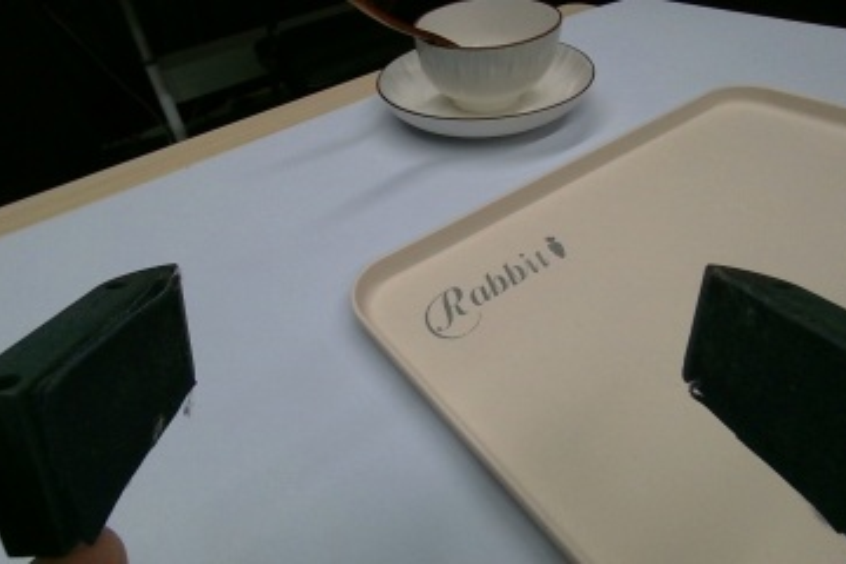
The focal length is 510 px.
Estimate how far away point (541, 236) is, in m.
0.310
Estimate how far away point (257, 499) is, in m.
0.209
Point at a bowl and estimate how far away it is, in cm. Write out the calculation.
Pixel: (482, 74)
Opposite edges: (419, 56), (553, 56)
Apparent size = 553 - 419 = 134 px
Actual size: about 10.1 cm
Distance from the camera = focal length * actual size / apparent size = 510 * 10.1 / 134 = 38.4 cm
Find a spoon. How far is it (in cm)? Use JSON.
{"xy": [395, 24], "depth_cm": 35.1}
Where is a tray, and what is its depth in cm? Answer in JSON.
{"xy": [527, 311], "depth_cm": 26.7}
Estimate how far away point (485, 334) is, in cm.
25.9
